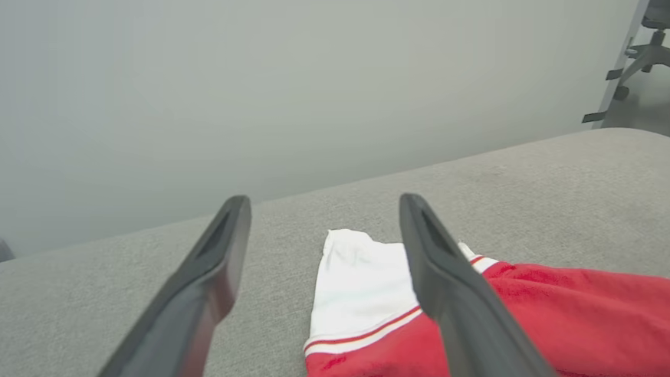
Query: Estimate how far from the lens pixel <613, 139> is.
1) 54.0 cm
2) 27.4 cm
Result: 1
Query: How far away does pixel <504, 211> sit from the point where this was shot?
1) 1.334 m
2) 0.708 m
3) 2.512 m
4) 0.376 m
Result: 4
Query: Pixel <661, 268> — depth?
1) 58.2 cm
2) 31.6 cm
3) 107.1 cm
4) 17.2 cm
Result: 2
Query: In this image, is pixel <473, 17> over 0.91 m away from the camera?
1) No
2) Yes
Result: 1
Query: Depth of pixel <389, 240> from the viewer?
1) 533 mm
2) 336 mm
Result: 2
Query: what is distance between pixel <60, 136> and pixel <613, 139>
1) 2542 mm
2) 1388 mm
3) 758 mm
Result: 3
